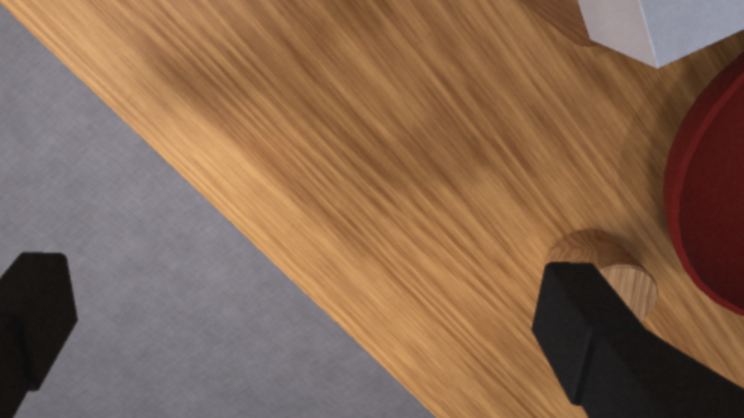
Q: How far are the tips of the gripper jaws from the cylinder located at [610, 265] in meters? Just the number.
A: 0.198
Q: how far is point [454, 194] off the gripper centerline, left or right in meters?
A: right by 0.072
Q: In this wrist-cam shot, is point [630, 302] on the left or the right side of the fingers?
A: right
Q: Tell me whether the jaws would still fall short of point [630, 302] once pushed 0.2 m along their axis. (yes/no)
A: No
